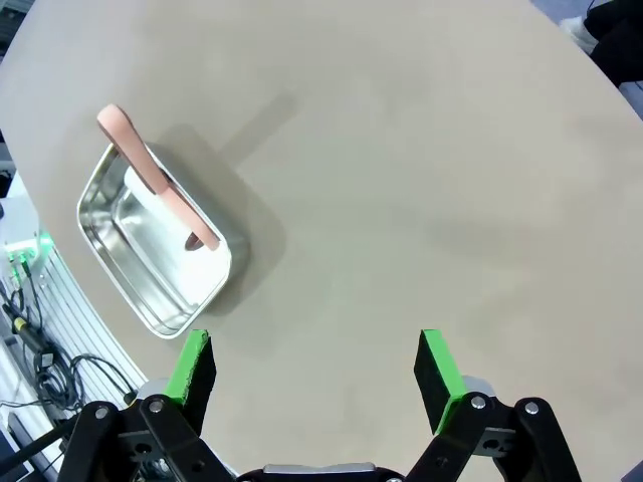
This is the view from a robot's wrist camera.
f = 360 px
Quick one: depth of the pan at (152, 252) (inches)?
In camera coordinates, the pan at (152, 252) has a depth of 14.7 inches.

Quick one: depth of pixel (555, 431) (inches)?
In camera coordinates, pixel (555, 431) has a depth of 2.9 inches.

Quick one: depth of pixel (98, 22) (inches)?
In camera coordinates, pixel (98, 22) has a depth of 14.5 inches.

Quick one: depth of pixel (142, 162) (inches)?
In camera coordinates, pixel (142, 162) has a depth of 9.4 inches.

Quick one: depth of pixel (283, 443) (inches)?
In camera coordinates, pixel (283, 443) has a depth of 14.3 inches.

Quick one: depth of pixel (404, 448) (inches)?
In camera coordinates, pixel (404, 448) has a depth of 13.0 inches.

